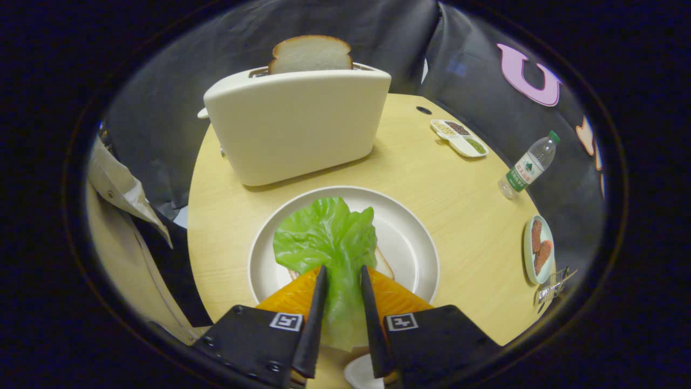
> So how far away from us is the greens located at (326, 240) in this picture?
0.144 m
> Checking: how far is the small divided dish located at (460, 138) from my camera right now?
0.372 m
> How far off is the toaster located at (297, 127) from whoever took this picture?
0.165 m
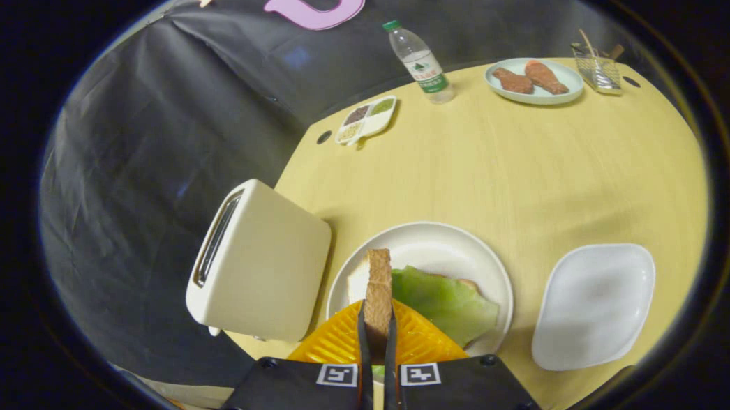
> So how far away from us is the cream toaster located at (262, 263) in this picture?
0.241 m
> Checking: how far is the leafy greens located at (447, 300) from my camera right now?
0.166 m
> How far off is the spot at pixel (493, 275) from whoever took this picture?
0.191 m
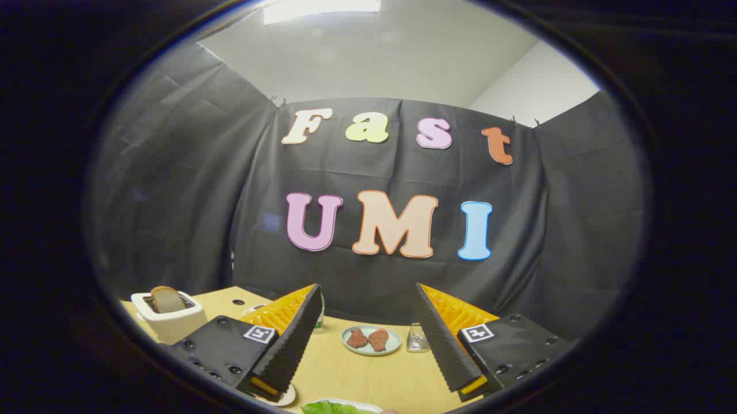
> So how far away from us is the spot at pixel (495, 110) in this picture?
1.210 m
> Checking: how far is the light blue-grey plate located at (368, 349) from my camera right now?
0.444 m
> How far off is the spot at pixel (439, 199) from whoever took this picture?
0.824 m
